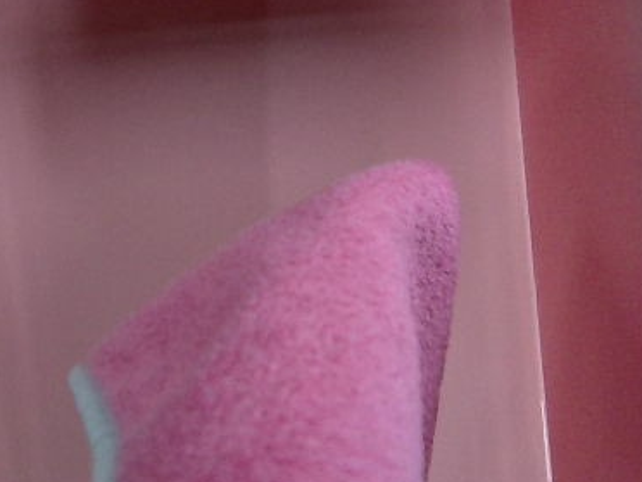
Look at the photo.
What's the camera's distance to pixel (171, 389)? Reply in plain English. The camera sees pixel (171, 389) at a depth of 15.3 centimetres.
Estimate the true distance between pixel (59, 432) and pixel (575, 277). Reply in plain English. The direct distance between pixel (59, 432) and pixel (575, 277) works out to 19.8 centimetres.
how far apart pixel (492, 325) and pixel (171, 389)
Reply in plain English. The segment joining pixel (492, 325) and pixel (171, 389) has a length of 18.8 centimetres.
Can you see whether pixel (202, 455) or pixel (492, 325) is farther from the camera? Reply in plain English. Given pixel (202, 455) and pixel (492, 325), the farther one from the lens is pixel (492, 325).
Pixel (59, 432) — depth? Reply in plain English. Judging by eye, pixel (59, 432) is 30.6 centimetres from the camera.
